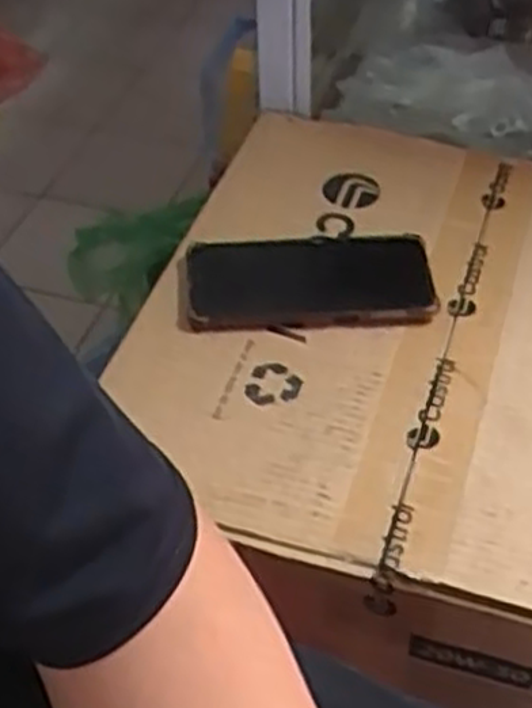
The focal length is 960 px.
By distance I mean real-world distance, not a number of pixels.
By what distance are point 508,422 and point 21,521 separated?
35.6 cm

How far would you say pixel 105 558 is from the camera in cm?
30.3

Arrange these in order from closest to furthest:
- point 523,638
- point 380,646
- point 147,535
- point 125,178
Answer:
1. point 147,535
2. point 523,638
3. point 380,646
4. point 125,178

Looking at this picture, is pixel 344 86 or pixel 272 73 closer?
pixel 272 73

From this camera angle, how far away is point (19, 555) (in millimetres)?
294

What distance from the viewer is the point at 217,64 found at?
1402 millimetres

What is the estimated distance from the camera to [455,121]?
84.0 cm

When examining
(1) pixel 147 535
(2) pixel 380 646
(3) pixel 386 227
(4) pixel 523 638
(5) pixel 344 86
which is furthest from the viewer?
(5) pixel 344 86

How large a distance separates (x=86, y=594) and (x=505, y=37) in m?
0.82

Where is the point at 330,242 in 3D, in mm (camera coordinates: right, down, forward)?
(46, -79, 684)

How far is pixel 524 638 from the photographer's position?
0.49 m

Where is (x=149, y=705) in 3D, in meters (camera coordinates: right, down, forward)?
(-0.037, 0.114, 0.307)

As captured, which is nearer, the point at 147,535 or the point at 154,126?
the point at 147,535

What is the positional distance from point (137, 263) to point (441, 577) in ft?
2.21

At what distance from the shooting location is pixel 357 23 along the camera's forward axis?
104.7 cm

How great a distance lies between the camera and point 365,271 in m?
0.66

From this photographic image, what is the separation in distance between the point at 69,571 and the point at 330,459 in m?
0.27

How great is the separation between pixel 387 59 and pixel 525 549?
0.61 m

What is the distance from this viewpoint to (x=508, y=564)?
0.49m

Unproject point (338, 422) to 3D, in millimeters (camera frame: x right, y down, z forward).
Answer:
(44, 42, 574)

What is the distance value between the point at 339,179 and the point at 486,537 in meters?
0.34

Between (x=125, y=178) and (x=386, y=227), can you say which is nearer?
(x=386, y=227)

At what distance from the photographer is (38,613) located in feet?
1.00
